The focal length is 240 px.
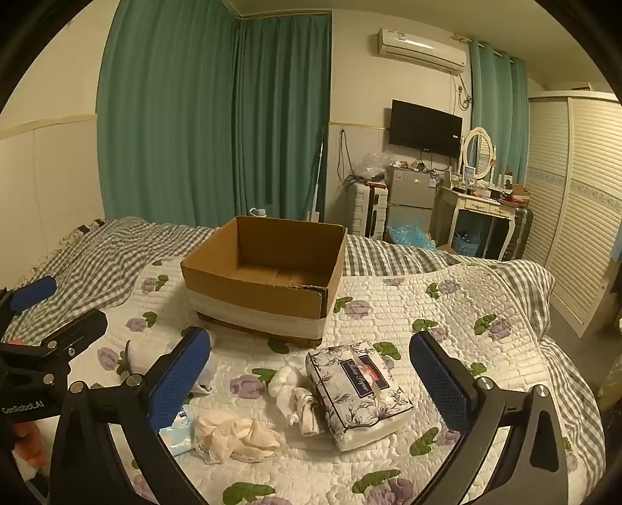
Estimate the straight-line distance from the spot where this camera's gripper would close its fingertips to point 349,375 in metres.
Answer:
0.139

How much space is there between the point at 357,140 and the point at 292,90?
0.782m

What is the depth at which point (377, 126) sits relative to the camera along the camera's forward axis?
6.180ft

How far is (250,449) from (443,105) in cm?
261.7

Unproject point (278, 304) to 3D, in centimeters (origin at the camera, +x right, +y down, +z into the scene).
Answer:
(-4.0, 5.4, 29.6)

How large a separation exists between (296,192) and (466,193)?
5.256ft

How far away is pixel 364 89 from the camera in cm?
174.7

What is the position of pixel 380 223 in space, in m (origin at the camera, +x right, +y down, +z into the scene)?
(0.567, -0.298, 1.857)

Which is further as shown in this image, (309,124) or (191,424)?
(309,124)

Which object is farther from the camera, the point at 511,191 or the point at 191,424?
the point at 511,191

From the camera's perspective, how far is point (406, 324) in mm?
375

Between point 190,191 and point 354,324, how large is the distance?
157.9cm

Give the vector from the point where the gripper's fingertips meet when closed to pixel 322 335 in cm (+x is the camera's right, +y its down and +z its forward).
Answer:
(1.7, 6.8, 19.8)

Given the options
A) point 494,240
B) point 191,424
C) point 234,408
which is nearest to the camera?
point 191,424

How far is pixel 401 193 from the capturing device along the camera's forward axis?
1.761 m

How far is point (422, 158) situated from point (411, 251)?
1799 millimetres

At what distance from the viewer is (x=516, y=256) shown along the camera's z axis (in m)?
1.761

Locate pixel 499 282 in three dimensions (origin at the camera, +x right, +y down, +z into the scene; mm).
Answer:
(347, 40, 338)

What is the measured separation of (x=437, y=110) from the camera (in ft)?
5.467

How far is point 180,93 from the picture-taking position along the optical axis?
110.3cm

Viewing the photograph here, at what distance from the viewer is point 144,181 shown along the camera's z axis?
103.2 centimetres

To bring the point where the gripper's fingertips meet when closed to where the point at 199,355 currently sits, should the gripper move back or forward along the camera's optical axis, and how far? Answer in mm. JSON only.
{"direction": "back", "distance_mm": 37}

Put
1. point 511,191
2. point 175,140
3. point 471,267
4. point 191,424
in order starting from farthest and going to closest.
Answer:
point 511,191, point 175,140, point 471,267, point 191,424

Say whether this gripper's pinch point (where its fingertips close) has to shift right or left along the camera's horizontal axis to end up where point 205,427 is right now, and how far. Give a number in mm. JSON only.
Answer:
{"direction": "left", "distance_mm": 107}

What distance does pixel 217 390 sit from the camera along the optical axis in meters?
0.263

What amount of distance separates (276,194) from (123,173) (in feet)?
5.139

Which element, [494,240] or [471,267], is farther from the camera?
[494,240]
